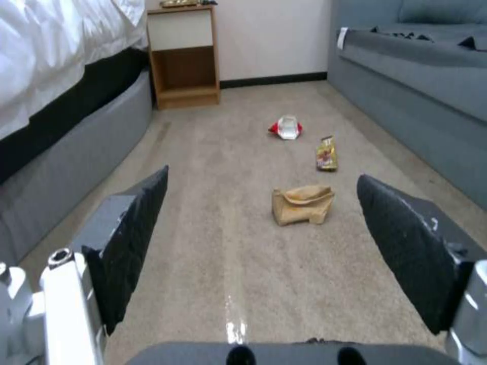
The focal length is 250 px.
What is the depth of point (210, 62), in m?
1.761
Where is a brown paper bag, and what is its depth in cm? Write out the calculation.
Position in the image: (307, 203)
Edge pixels: (272, 206), (331, 204)
Span in the image = √((331 − 272)² + (206 − 204)²) = 59 px
Physical span ≈ 17.2 cm
Depth = focal length × physical span ÷ span in the image = 250 × 17.2 ÷ 59 = 72.9 cm
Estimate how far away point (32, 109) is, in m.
0.590
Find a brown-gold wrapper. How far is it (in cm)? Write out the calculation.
Position in the image: (327, 162)
Edge pixels: (316, 154), (336, 153)
Span in the image = √((336 − 316)² + (154 − 153)²) = 20 px
Physical span ≈ 7.6 cm
Depth = focal length × physical span ÷ span in the image = 250 × 7.6 ÷ 20 = 95.0 cm
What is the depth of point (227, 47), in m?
1.792
